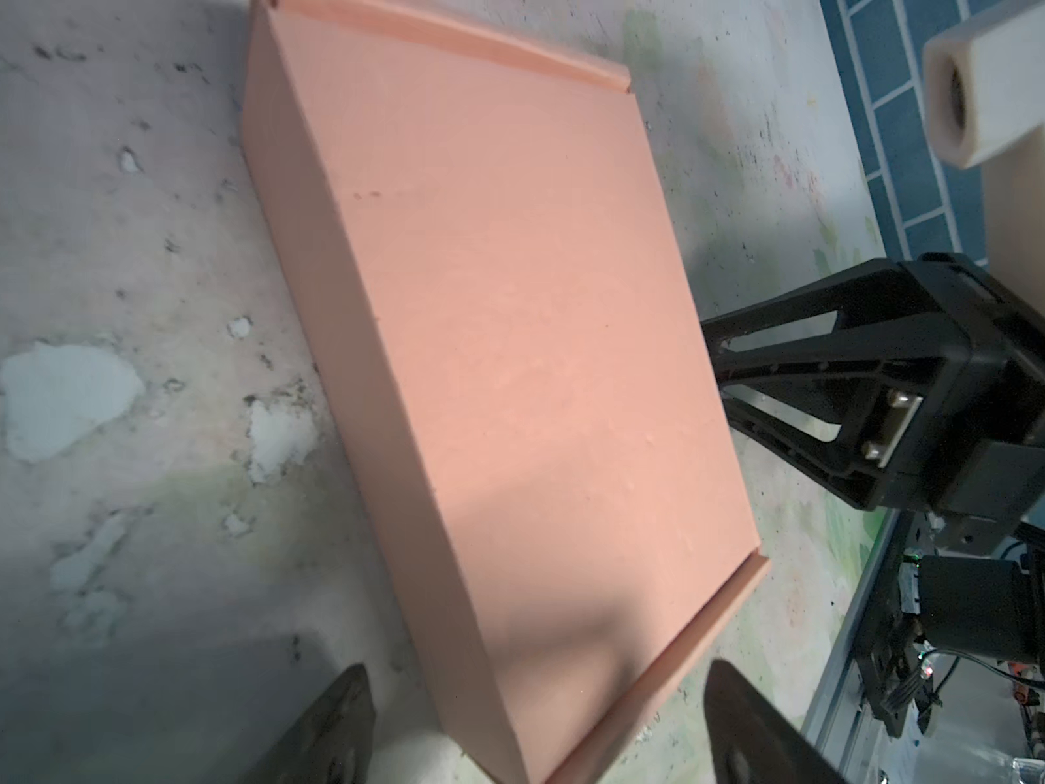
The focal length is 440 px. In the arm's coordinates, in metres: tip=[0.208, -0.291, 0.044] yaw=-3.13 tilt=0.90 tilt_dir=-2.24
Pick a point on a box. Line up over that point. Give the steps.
Box: pixel (449, 156)
Where the gripper would land: (530, 683)
Offset right in the picture ≈ -0.027 m
Offset up in the picture ≈ 0.103 m
Picture right, in the arm's axes = (cos(yaw), sin(yaw)) = (cos(-3.13), sin(-3.13)) = (-1.000, -0.012)
Picture up, in the arm's axes = (-sin(yaw), cos(yaw)) = (0.012, -1.000)
Move = offset right × picture right + offset up × picture up = -0.027 × (-1.000, -0.012) + 0.103 × (0.012, -1.000) = (0.028, -0.103) m
New position = tip + move = (0.208, -0.291) + (0.028, -0.103) = (0.236, -0.394) m
Length of the move = √(0.028² + (-0.103)²) = 0.107 m
Lined up already (within 0.02 m)? 0.107 ≥ 0.02, so no
